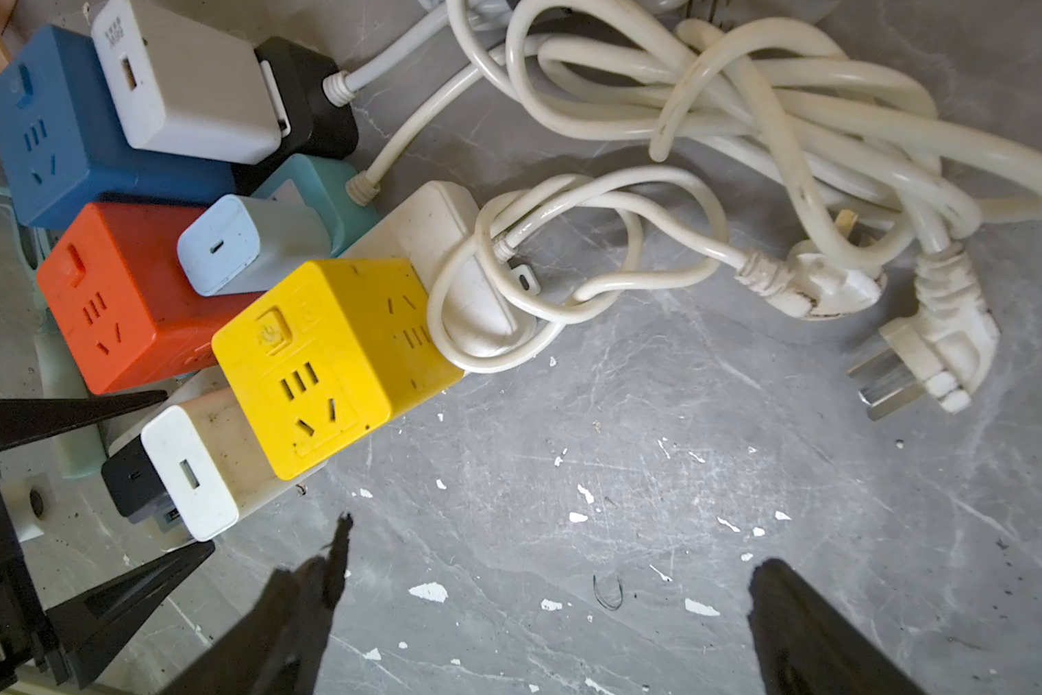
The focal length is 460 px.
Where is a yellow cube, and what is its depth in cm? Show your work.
Location: (331, 359)
Edge pixels: (288, 276), (378, 427)
Size in pixels = √((378 - 288)² + (427 - 276)²) = 176 px
Real size ≈ 5.8 cm
Depth = focal length × real size / size in pixels = 460 × 5.8 / 176 = 15.2 cm
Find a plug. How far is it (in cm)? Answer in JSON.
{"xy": [939, 354], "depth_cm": 15.4}
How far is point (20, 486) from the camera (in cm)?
40.4
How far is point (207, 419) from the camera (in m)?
0.20
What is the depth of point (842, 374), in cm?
19.2
